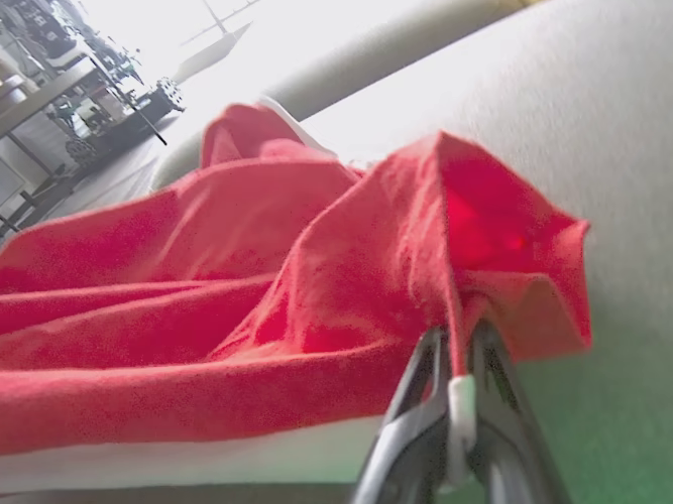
**Find the distance between point column 561, row 410 and the camera. Reply in plain English.**
The image puts point column 561, row 410 at a depth of 13.5 cm.

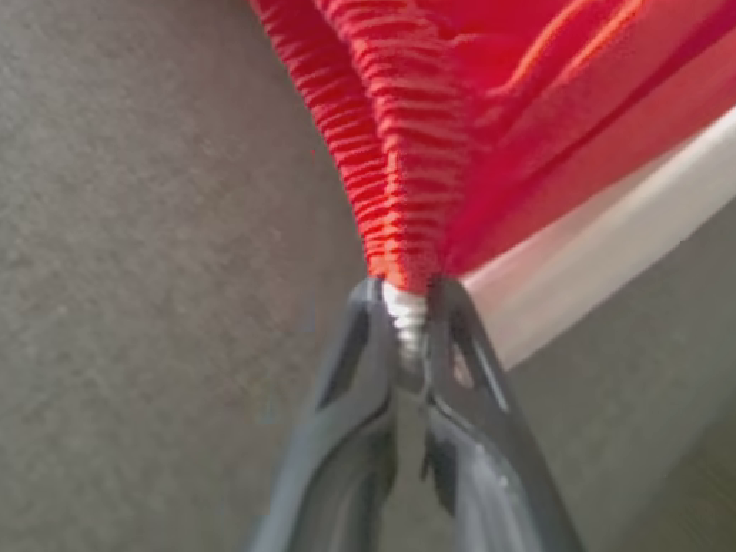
**Find the distance between point column 498, row 77 and the camera. Reply in plain English.**
The image puts point column 498, row 77 at a depth of 12.9 cm.

